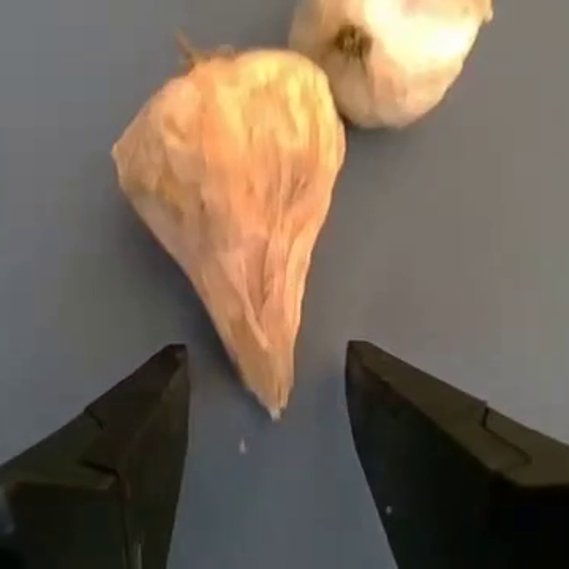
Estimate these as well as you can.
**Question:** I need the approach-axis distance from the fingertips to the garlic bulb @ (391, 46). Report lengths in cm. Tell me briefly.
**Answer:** Roughly 2.4 centimetres.

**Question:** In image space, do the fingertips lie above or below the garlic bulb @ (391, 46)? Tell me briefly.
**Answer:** In the photo, the fingertips are below the garlic bulb @ (391, 46).

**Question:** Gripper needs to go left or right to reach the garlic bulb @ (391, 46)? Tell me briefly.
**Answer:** Hmm, right.

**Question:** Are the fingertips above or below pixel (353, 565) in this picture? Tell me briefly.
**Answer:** In the picture, the fingertips are above pixel (353, 565).

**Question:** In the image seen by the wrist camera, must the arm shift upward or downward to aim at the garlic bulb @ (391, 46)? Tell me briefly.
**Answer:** Move the hand up.

